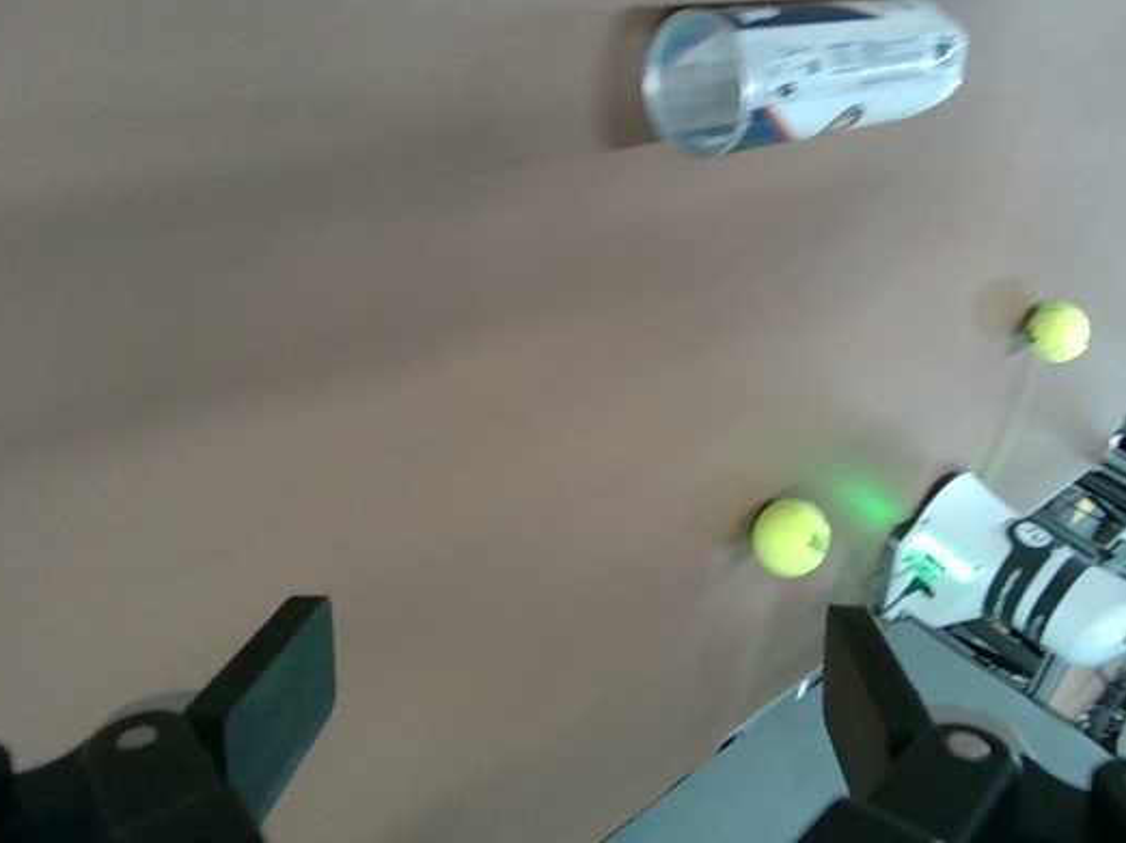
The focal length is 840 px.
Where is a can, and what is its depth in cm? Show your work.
Pixel: (803, 74)
Edge pixels: (799, 2), (810, 137)
Span in pixels = sqrt((810 - 799)**2 + (137 - 2)**2) = 135 px
Real span ~ 7.0 cm
Distance = focal length * real span / span in pixels = 840 * 7.0 / 135 = 43.6 cm
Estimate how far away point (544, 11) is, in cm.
39.4
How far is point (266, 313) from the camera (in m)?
0.370
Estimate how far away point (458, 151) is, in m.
0.398
